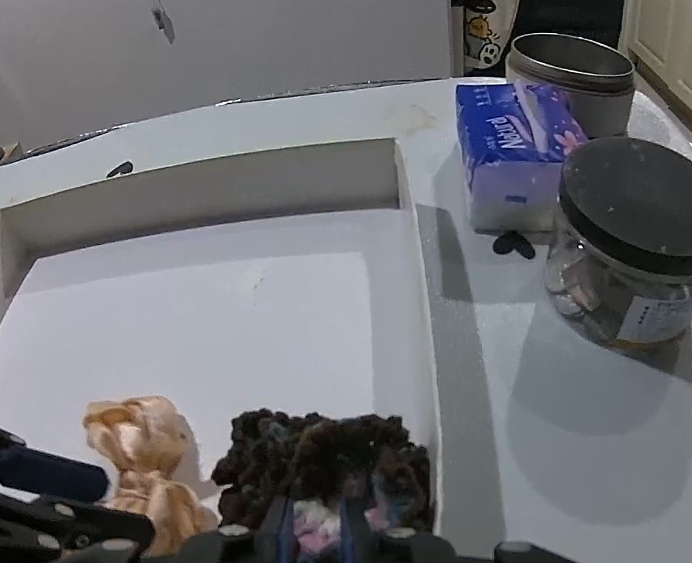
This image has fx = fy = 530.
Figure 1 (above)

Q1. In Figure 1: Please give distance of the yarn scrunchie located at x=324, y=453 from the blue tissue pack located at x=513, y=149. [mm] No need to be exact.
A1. 218 millimeters

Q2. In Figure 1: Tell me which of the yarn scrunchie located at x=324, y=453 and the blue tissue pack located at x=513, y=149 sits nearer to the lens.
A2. the yarn scrunchie

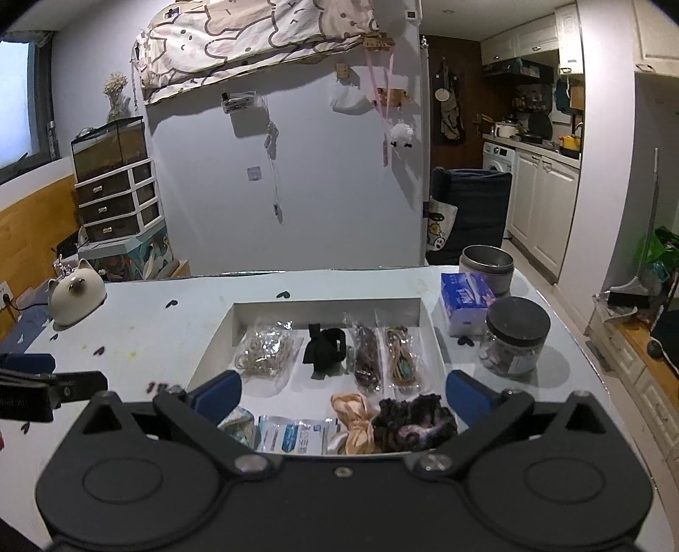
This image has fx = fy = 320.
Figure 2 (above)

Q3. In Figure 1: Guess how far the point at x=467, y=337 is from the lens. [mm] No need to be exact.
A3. 285 millimeters

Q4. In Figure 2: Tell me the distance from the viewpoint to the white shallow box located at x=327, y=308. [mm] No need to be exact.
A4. 512 millimeters

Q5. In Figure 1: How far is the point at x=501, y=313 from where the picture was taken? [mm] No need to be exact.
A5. 293 millimeters

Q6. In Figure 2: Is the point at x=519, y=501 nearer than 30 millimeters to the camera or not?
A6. no

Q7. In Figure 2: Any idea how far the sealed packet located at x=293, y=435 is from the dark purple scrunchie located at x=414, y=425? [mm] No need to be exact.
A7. 142 millimeters

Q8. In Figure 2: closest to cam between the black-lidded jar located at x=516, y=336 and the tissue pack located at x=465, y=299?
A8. the black-lidded jar

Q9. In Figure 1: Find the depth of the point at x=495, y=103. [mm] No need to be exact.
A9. 348 millimeters

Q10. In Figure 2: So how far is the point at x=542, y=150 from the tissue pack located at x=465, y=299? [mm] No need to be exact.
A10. 2038 millimeters

